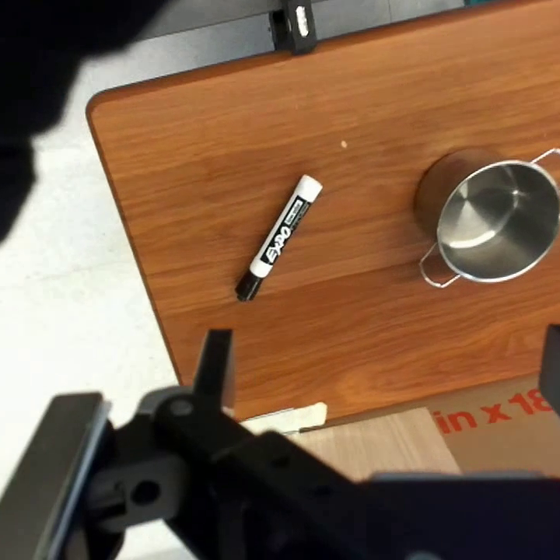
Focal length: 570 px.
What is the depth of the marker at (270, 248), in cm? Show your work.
Real span ≈ 12.4 cm
Edge pixels: (239, 299), (314, 178)
Span in the image = √((314 − 239)² + (299 − 178)²) = 142 px
Distance = focal length × real span / span in the image = 570 × 12.4 / 142 = 49.8 cm
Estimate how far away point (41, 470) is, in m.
0.094
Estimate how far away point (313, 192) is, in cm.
45.6
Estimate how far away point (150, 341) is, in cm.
139.2
